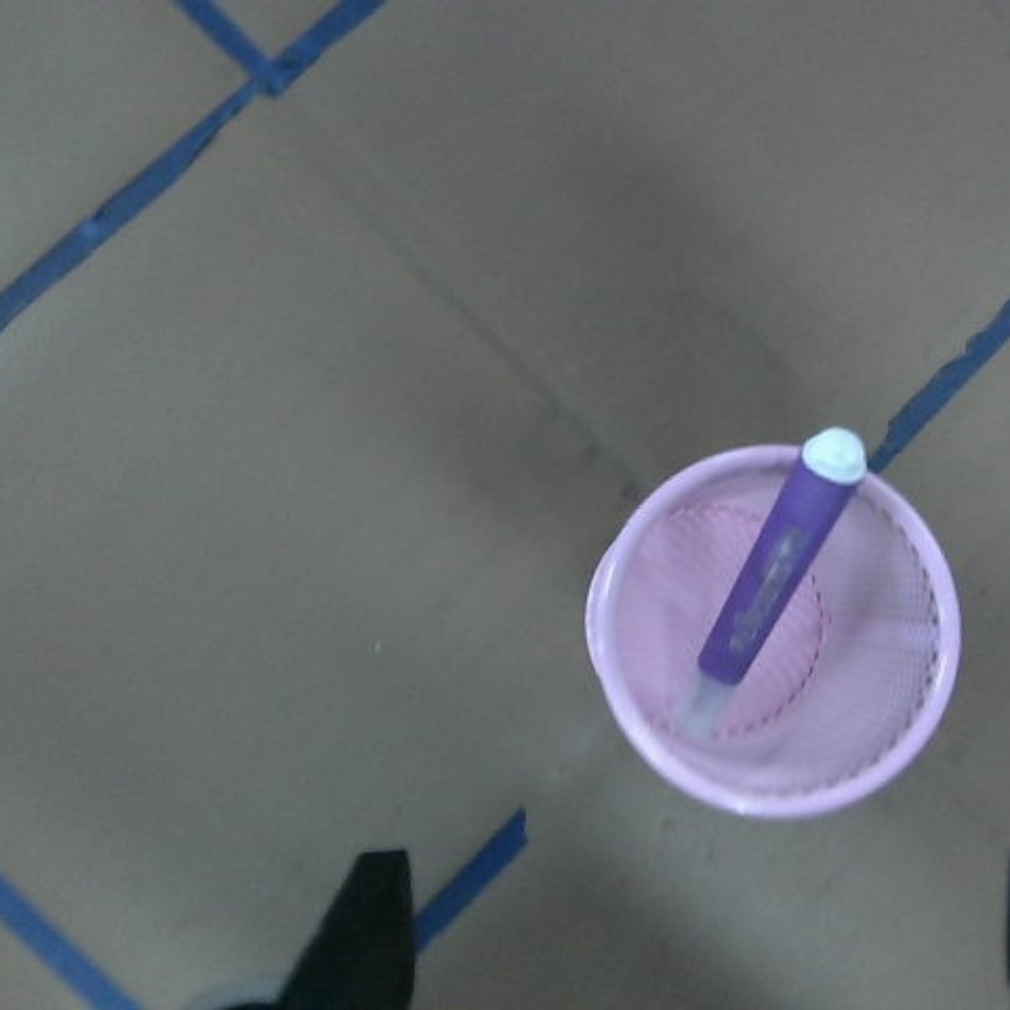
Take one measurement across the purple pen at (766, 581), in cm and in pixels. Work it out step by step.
True size ≈ 1.4 cm
Endpoints: (743, 568), (790, 596)
Apparent size = √((790 - 743)² + (596 - 568)²) = 55 px
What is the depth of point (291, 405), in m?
0.323
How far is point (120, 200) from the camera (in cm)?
32.2
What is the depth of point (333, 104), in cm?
33.4
